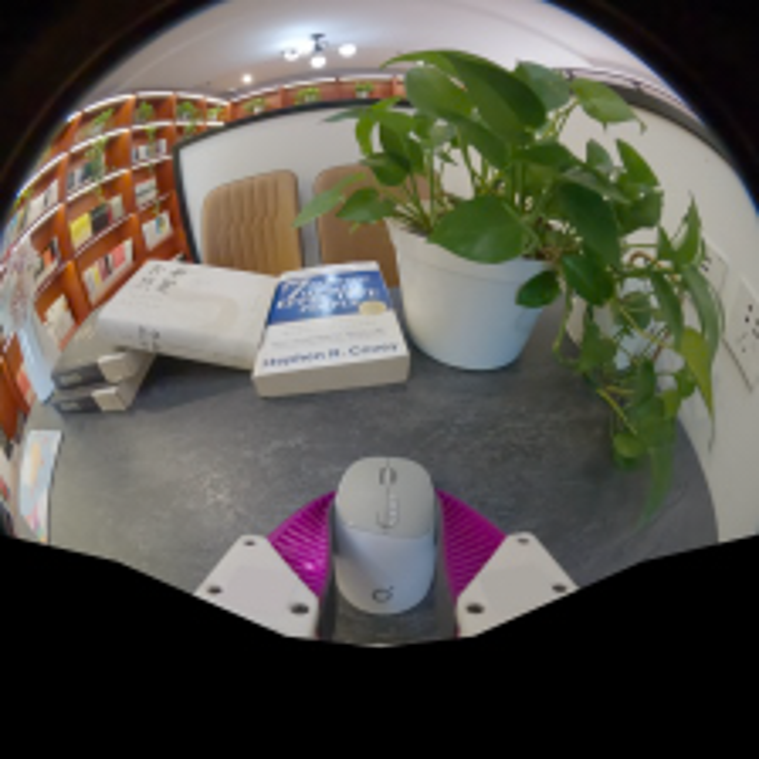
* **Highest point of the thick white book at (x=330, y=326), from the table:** 0.033m
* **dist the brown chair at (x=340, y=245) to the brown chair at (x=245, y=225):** 0.462m
